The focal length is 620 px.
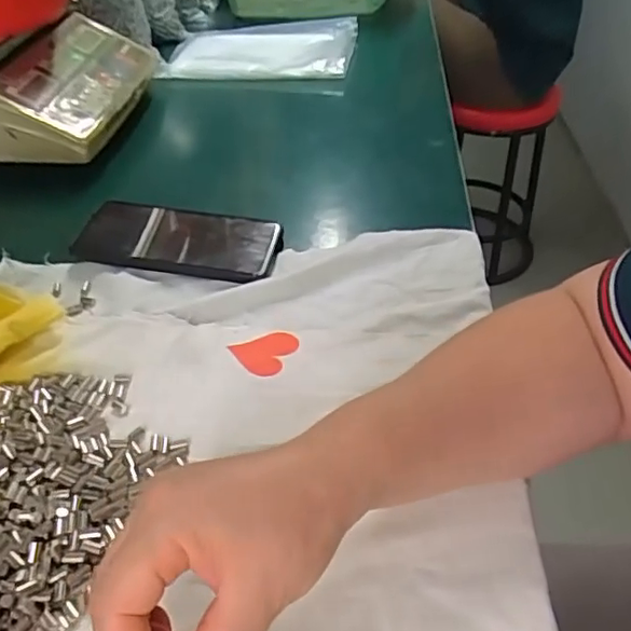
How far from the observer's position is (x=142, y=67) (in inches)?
29.96

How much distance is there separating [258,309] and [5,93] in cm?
34.8

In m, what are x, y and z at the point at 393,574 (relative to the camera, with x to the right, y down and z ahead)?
(0.038, 0.127, 0.302)

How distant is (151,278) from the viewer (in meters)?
0.484

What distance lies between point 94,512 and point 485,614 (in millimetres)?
202

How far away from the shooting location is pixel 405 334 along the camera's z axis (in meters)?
0.428

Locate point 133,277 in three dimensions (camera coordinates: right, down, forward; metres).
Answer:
(-0.144, -0.029, 0.481)

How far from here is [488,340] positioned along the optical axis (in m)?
0.332

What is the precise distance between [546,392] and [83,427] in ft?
0.866

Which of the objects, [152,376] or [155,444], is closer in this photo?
[155,444]

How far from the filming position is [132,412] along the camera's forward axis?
1.259 ft

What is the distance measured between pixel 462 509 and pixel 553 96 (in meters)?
1.257

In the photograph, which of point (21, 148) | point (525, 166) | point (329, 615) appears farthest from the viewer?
point (525, 166)

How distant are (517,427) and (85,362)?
0.274 meters

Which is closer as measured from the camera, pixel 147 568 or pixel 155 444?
pixel 147 568

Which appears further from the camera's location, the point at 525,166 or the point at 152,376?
the point at 525,166

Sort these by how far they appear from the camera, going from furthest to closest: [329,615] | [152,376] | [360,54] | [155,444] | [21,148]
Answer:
[360,54]
[21,148]
[152,376]
[155,444]
[329,615]

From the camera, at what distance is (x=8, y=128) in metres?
0.581

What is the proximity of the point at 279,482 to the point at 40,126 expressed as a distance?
0.495m

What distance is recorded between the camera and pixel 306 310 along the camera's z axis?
451 millimetres

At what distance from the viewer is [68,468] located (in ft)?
1.120

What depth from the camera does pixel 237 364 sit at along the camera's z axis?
41.4 centimetres

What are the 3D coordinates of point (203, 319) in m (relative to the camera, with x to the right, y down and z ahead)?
(-0.081, 0.003, 0.442)
